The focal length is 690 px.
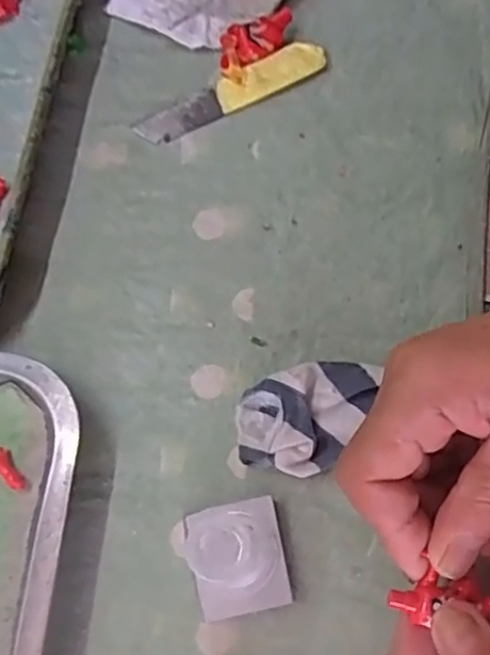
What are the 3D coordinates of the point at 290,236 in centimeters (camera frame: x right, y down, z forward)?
(2.5, -4.2, 36.9)

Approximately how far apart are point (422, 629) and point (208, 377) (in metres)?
0.16

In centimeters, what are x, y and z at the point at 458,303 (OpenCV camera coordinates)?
(10.6, -1.0, 33.8)

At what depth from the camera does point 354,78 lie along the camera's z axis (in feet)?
1.30

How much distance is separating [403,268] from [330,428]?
90 mm

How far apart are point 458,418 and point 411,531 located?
45mm

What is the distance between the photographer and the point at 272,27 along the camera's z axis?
40.0cm

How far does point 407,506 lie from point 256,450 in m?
0.10

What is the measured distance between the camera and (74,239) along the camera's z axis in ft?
1.28

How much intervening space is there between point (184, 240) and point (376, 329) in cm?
11.0

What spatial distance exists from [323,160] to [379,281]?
73 mm

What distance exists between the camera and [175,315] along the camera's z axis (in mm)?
364

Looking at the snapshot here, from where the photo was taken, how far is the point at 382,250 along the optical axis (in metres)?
0.36

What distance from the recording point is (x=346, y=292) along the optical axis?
352mm

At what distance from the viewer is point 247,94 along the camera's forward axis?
40.0 centimetres

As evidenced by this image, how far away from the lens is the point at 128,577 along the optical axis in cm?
31.7

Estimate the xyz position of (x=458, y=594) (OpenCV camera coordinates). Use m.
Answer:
(0.081, 0.101, 0.240)

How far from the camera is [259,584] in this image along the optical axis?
0.962 ft
